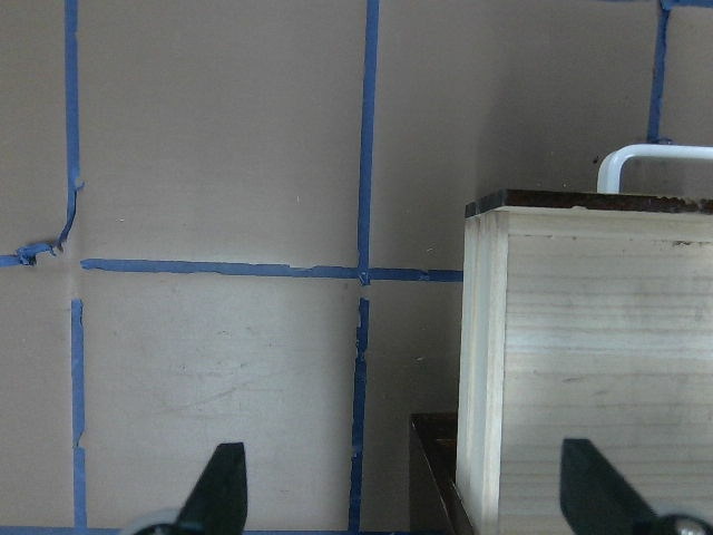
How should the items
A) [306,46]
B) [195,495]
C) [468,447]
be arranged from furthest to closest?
1. [306,46]
2. [468,447]
3. [195,495]

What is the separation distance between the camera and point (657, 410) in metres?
0.341

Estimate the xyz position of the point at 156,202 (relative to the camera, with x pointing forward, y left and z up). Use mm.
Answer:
(433, 170, 56)

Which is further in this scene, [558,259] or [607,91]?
[607,91]

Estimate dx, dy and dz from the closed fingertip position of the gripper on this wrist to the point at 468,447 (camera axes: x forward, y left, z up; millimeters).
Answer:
(163, -56, -54)

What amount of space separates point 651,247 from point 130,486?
18.08 inches

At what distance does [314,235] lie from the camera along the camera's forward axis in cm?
44.1

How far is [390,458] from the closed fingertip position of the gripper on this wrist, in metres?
0.323

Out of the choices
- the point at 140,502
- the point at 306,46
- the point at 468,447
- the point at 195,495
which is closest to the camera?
the point at 195,495

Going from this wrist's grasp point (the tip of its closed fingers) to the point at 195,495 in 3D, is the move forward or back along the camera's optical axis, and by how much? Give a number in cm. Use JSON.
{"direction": "back", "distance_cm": 4.2}

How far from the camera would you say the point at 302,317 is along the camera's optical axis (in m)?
0.448

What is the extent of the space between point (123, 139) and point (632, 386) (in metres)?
0.427

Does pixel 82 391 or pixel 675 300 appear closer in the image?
pixel 675 300

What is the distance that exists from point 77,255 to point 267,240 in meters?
0.160

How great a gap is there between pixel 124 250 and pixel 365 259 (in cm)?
20.4

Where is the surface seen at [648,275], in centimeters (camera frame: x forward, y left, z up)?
(33.9, -19.0, -0.4)

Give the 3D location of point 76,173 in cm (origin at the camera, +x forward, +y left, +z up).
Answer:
(42.8, 23.5, 8.0)

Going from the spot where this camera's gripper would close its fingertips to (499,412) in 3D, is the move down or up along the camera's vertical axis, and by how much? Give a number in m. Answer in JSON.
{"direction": "down", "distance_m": 0.025}

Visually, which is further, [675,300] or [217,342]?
[217,342]

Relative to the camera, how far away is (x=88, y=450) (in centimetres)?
45.1

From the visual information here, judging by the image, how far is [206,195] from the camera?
0.435 metres

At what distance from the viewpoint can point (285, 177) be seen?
0.436 m

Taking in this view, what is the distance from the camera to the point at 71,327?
17.33 inches

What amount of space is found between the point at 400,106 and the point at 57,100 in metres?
0.282

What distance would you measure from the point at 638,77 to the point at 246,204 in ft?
1.151

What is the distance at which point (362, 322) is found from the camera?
0.450m

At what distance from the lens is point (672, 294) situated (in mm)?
340
